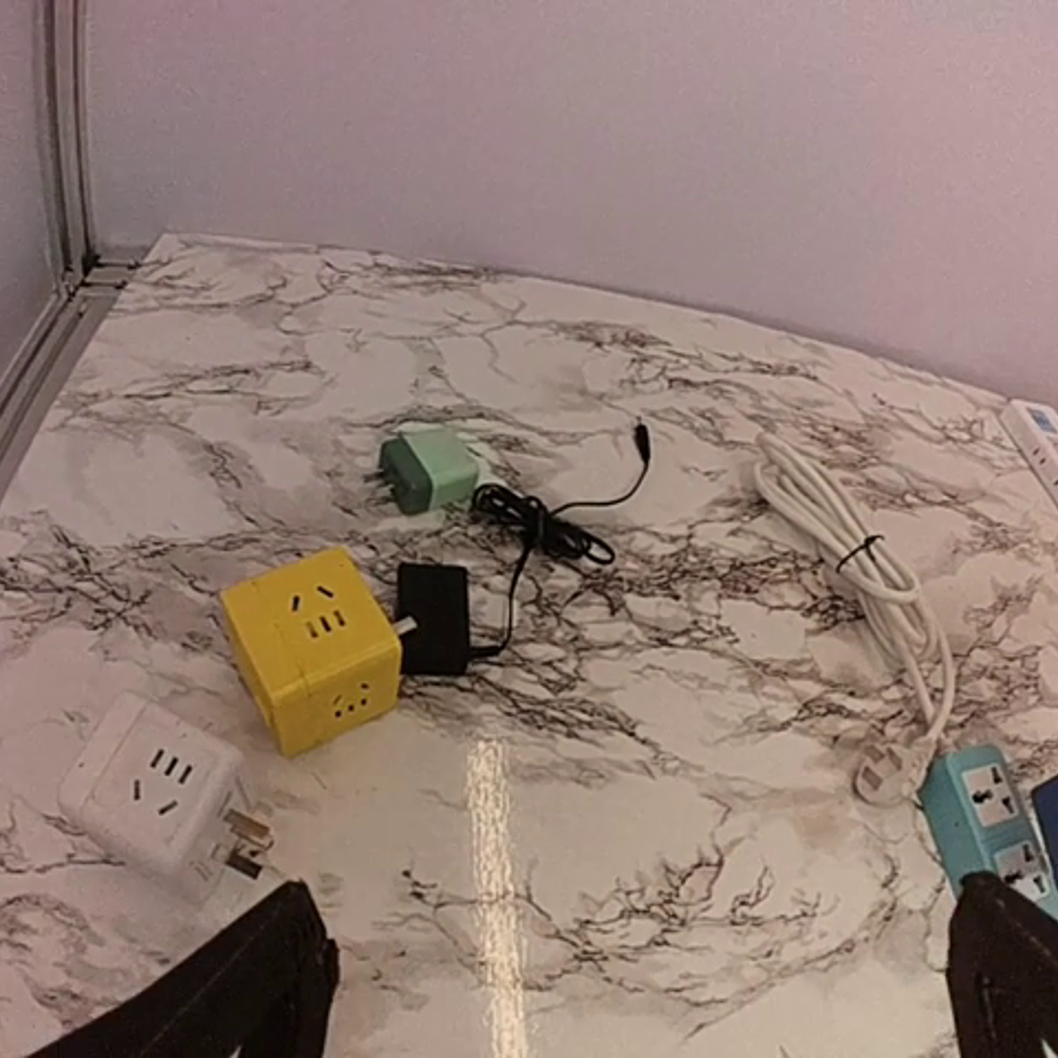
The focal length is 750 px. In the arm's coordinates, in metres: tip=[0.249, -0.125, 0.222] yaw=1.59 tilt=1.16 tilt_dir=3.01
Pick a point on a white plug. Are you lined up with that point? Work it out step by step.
White plug: at (155, 787)
Spot straight below the gripper: (464, 1019)
Error right in the picture ≈ -0.125 m
Error up in the picture ≈ 0.056 m
Picture right, in the arm's axes = (cos(yaw), sin(yaw)) = (cos(1.59), sin(1.59)) = (-0.019, 1.000)
Picture up, in the arm's axes = (-sin(yaw), cos(yaw)) = (-1.000, -0.019)
Move = error right · picture right + error up · picture up = -0.125 · (-0.019, 1.000) + 0.056 · (-1.000, -0.019) = (-0.054, -0.126) m
Target = tip + move = (0.249, -0.125) + (-0.054, -0.126) = (0.195, -0.251) m
Distance to move = √((-0.054)² + (-0.126)²) = 0.137 m
Lined up (within 0.02 m)? 0.137 ≥ 0.02, so no
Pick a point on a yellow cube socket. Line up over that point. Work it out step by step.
Yellow cube socket: at (316, 644)
Spot straight below the gripper: (464, 1019)
Error right in the picture ≈ -0.079 m
Error up in the picture ≈ 0.129 m
Picture right, in the arm's axes = (cos(yaw), sin(yaw)) = (cos(1.59), sin(1.59)) = (-0.019, 1.000)
Picture up, in the arm's axes = (-sin(yaw), cos(yaw)) = (-1.000, -0.019)
Move = error right · picture right + error up · picture up = -0.079 · (-0.019, 1.000) + 0.129 · (-1.000, -0.019) = (-0.127, -0.081) m
Target = tip + move = (0.249, -0.125) + (-0.127, -0.081) = (0.122, -0.206) m
Distance to move = √((-0.127)² + (-0.081)²) = 0.151 m
Lined up before moving (within 0.02 m)? 0.151 ≥ 0.02, so no
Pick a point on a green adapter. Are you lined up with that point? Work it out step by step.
Green adapter: at (428, 468)
Spot straight below the gripper: (464, 1019)
Error right in the picture ≈ -0.053 m
Error up in the picture ≈ 0.266 m
Picture right, in the arm's axes = (cos(yaw), sin(yaw)) = (cos(1.59), sin(1.59)) = (-0.019, 1.000)
Picture up, in the arm's axes = (-sin(yaw), cos(yaw)) = (-1.000, -0.019)
Move = error right · picture right + error up · picture up = -0.053 · (-0.019, 1.000) + 0.266 · (-1.000, -0.019) = (-0.265, -0.058) m
Target = tip + move = (0.249, -0.125) + (-0.265, -0.058) = (-0.016, -0.183) m
Distance to move = √((-0.265)² + (-0.058)²) = 0.271 m
Lined up (within 0.02 m)? 0.271 ≥ 0.02, so no
